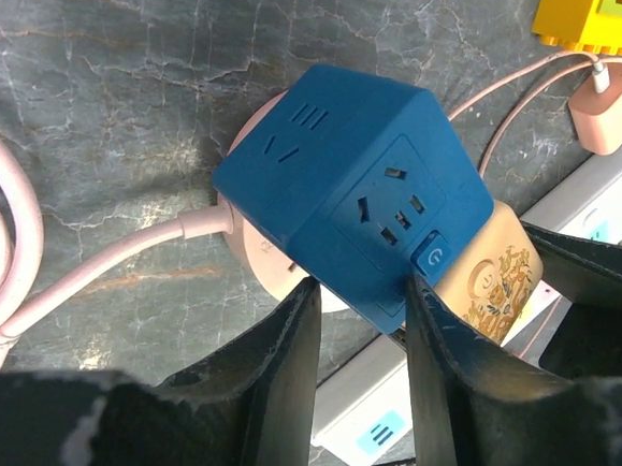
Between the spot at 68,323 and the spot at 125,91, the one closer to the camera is the spot at 125,91.
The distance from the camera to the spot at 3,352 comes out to 0.18 m.
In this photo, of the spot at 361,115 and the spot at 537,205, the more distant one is the spot at 537,205.
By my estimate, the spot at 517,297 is 0.18 m from the camera.
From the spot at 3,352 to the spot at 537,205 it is 0.31 m.
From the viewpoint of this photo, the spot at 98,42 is 0.16 m away.
